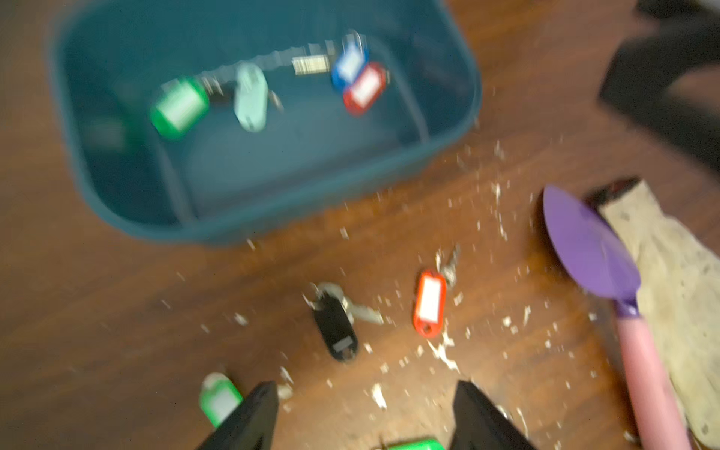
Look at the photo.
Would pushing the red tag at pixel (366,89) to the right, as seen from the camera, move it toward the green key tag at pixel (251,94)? no
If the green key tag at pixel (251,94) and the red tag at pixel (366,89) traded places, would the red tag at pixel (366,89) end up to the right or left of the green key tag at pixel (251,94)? left
